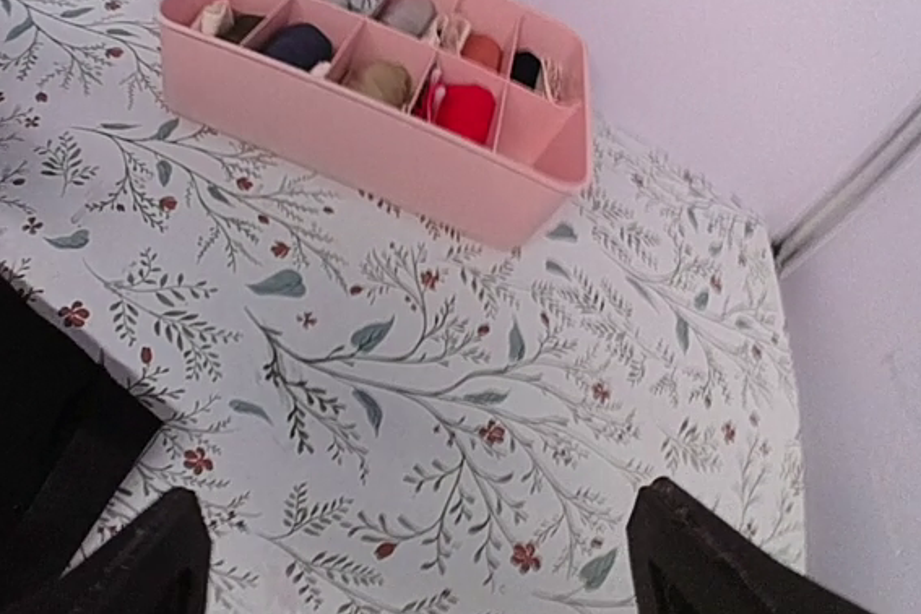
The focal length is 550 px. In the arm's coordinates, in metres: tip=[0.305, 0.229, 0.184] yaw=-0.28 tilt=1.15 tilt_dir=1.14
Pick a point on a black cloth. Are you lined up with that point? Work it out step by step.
Black cloth: pixel (17, 437)
Spot straight below the gripper: (303, 573)
Error right in the image: about -0.143 m
Error up in the image: about 0.036 m
Image right, in the arm's axes = (cos(yaw), sin(yaw)) = (cos(-0.28), sin(-0.28)) = (0.961, -0.276)
Image up, in the arm's axes = (-sin(yaw), cos(yaw)) = (0.276, 0.961)
Move = error right * image right + error up * image up = -0.143 * (0.961, -0.276) + 0.036 * (0.276, 0.961) = (-0.127, 0.074) m
New position = tip + move = (0.305, 0.229) + (-0.127, 0.074) = (0.178, 0.303) m
Length of the move = sqrt((-0.127)^2 + 0.074^2) = 0.147 m
Lined up (within 0.02 m)? 0.147 >= 0.02, so no
